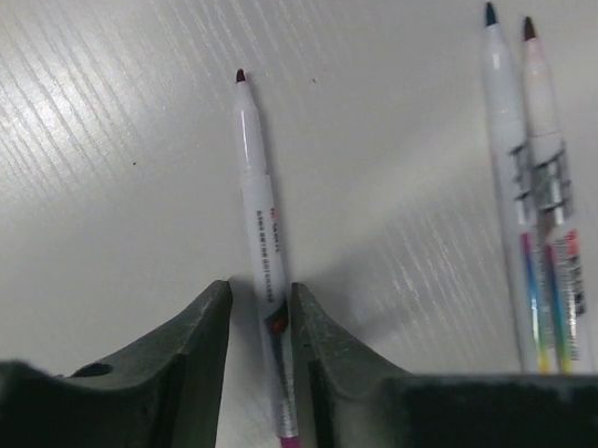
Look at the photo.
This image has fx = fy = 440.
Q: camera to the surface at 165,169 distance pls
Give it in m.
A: Approximately 0.142 metres.
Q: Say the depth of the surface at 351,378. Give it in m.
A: Somewhere near 0.069 metres.
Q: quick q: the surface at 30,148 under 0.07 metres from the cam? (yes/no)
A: no
